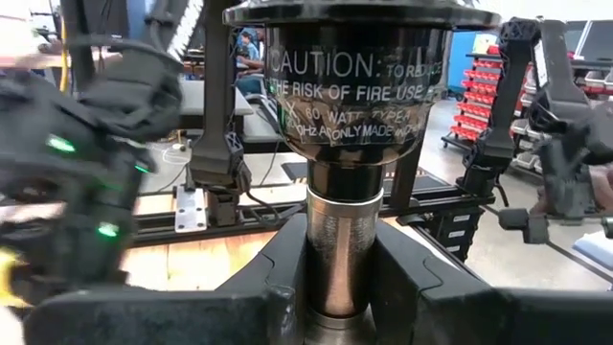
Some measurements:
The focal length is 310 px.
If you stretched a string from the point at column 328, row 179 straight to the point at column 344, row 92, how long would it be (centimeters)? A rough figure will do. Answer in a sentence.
That's roughly 2 centimeters.

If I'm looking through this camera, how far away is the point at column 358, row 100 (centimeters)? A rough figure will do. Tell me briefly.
Depth: 6 centimeters.

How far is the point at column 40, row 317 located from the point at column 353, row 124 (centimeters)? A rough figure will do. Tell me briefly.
~6 centimeters

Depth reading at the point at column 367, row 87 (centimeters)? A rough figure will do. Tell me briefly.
Roughly 6 centimeters.

